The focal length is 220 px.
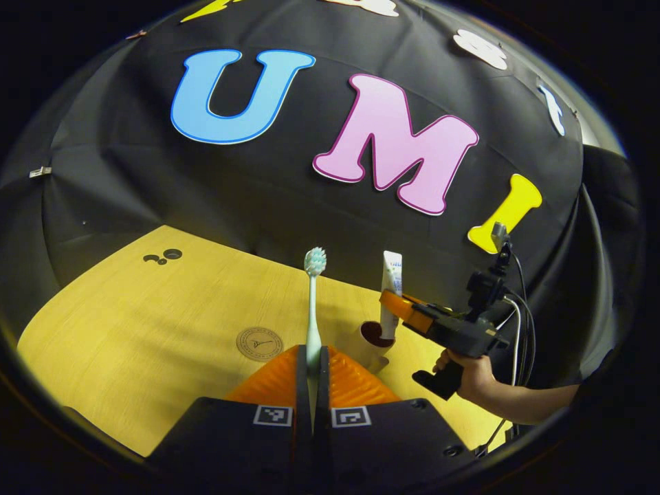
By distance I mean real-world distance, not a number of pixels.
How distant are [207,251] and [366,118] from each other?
0.578 m

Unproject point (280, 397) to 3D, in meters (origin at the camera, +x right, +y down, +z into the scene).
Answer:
(-0.021, 0.074, 0.074)

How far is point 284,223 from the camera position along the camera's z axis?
1.864 feet

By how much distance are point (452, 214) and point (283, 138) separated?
18.61 inches

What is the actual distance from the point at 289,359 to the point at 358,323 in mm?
441

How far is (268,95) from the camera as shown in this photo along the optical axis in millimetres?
358

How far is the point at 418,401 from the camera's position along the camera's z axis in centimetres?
6.3

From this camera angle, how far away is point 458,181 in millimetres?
475

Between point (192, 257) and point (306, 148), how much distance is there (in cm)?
43.7

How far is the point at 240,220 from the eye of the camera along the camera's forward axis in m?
0.566

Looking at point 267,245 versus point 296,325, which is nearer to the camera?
point 296,325

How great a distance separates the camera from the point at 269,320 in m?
0.438

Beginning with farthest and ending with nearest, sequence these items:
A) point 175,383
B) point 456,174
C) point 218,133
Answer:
point 456,174 > point 218,133 > point 175,383

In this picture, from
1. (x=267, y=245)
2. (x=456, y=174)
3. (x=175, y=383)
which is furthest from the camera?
(x=267, y=245)

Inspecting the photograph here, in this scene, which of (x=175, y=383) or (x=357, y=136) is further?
(x=357, y=136)

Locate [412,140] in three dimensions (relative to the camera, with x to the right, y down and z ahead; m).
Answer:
(0.192, -0.278, 0.427)

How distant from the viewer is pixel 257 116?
0.387 m

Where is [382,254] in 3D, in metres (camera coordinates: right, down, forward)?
(0.149, 0.020, 0.609)

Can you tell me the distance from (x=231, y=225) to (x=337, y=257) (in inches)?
12.74

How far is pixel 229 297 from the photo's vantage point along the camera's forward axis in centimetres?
45.1

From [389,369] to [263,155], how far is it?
1.943ft

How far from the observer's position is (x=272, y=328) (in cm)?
41.8

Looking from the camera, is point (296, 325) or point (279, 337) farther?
point (296, 325)
